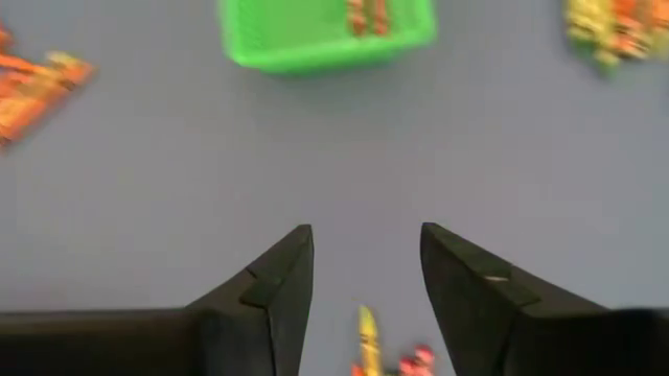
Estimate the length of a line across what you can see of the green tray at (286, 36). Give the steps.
True size ≈ 11.4 cm
Edge pixels: (224, 36), (434, 36)
Size in pixels = 434 - 224 = 210 px
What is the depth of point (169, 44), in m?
0.240
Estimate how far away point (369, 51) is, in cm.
19.5
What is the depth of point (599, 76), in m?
0.241
